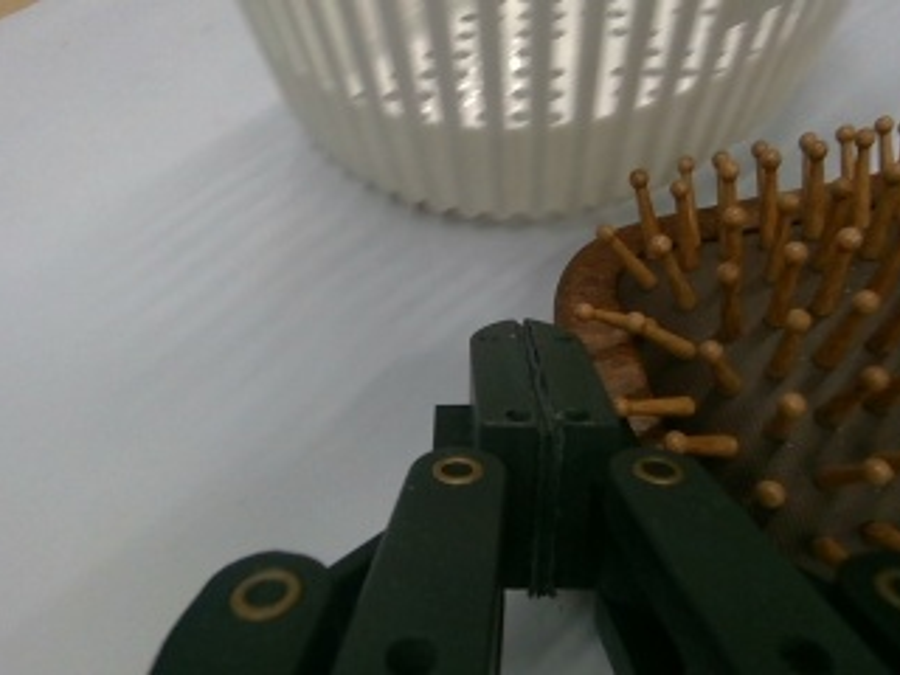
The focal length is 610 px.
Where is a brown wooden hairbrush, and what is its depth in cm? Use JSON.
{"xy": [825, 397], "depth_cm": 9.4}
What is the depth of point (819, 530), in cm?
8.5
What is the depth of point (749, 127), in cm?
13.6
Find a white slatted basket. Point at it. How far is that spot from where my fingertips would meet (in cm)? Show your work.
Where the fingertips would meet: at (515, 372), depth ≈ 11.2 cm
White slatted basket: at (490, 105), depth ≈ 10.6 cm
Ahead = object depth - fingertip depth = 10.6 - 11.2 = -0.6 cm
Right of the fingertips ≈ -0.5 cm
Down from the fingertips ≈ -4.7 cm
Total distance = √(ahead² + right² + down²) = √((-0.6)² + (-0.5)² + (-4.7)²) = 4.8 cm
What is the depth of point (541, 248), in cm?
13.5
